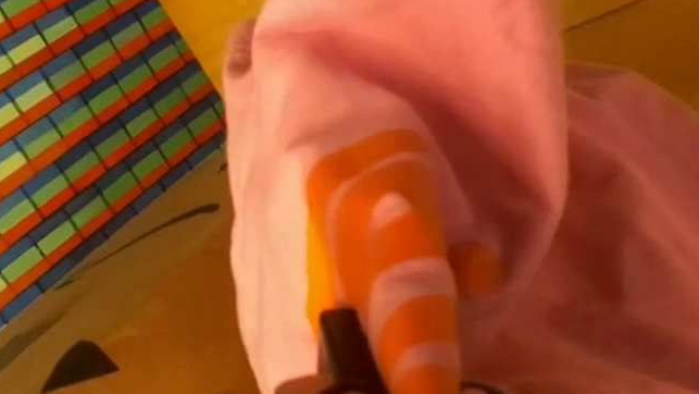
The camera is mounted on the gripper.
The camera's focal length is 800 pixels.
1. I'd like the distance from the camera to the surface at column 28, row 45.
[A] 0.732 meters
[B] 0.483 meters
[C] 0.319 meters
A
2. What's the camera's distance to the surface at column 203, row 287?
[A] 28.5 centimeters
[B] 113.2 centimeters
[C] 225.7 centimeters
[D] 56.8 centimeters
A
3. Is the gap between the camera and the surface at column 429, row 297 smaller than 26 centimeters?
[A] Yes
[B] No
A
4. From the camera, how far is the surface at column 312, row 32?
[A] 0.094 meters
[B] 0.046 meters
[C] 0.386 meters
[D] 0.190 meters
D
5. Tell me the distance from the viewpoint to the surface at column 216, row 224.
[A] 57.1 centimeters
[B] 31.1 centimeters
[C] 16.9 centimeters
B
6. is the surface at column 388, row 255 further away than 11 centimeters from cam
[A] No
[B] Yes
B
